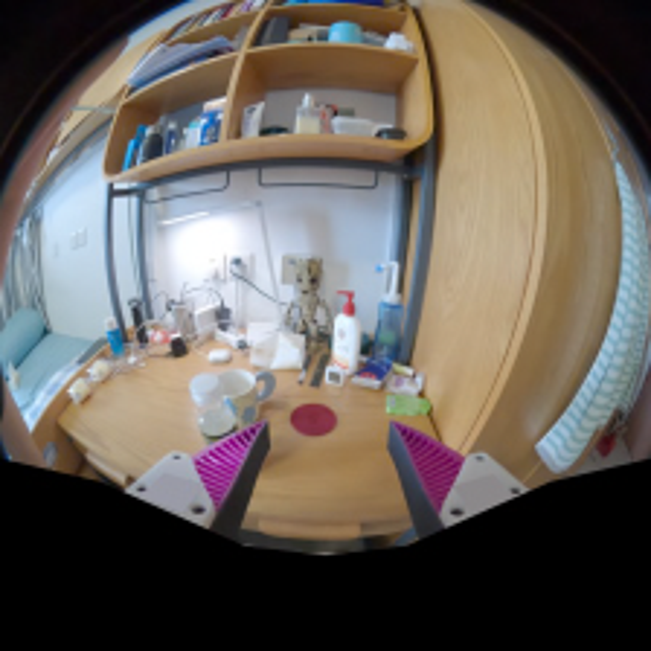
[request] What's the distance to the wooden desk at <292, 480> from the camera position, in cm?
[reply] 33.7 cm.
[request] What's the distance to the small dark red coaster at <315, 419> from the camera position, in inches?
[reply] 18.3 in.
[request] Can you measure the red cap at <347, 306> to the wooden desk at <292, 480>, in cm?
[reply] 37.5 cm.
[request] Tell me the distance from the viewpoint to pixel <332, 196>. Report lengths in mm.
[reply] 676 mm.
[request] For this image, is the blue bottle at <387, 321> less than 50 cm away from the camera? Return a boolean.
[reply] False
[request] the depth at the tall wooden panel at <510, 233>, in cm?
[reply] 25.0 cm.
